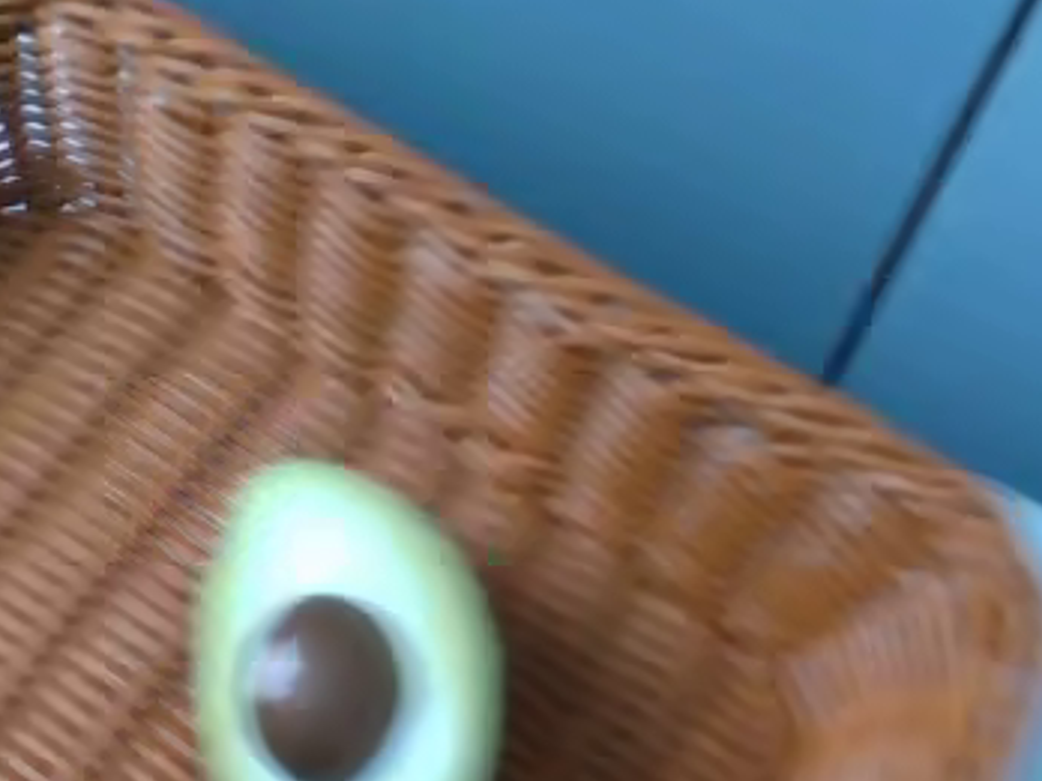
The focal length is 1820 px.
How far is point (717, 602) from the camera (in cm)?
41.9
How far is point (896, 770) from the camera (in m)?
0.37
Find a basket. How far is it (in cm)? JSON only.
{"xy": [788, 507], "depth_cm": 39.4}
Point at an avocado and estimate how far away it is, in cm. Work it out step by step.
Pixel: (345, 668)
Edges: (193, 674), (501, 674)
Apparent size = 501 − 193 = 308 px
Physical size ≈ 6.6 cm
Distance = focal length × physical size / apparent size = 1820 × 6.6 / 308 = 39.0 cm
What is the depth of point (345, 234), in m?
0.43
